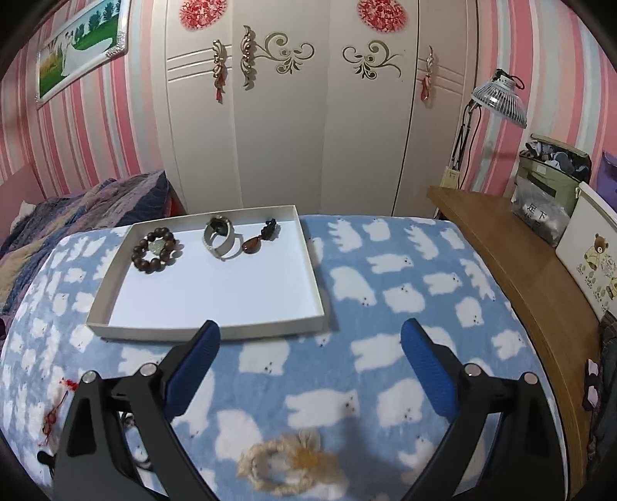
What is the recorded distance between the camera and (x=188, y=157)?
3.143 feet

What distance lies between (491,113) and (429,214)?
0.717 m

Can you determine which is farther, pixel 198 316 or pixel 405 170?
pixel 405 170

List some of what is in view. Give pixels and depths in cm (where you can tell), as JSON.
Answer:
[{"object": "dark wooden bead bracelet", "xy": [155, 249]}, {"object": "shallow white tray", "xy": [116, 323]}, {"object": "wooden desk", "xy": [512, 263], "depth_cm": 38.0}, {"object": "dark stone", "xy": [221, 239]}, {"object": "fan-caged lamp", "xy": [499, 98]}, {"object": "flower", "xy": [287, 461]}]

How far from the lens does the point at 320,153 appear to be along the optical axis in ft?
3.368

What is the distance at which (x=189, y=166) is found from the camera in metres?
0.988

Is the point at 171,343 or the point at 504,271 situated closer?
the point at 171,343

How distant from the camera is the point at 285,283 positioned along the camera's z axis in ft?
1.080

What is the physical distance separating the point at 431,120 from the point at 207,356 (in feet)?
4.097

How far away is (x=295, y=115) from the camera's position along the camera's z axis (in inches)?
35.41

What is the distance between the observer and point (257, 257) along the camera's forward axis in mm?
365

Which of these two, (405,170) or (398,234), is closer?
(398,234)

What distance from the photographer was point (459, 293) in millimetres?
316

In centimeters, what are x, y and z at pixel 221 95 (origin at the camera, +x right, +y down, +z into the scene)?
(-36.9, -66.7, 79.4)

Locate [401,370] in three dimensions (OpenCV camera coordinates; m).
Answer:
(0.105, 0.134, 0.234)

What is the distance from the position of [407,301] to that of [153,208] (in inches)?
42.00

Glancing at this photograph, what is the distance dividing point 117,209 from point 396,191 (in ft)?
4.729

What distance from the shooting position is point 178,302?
29.1cm
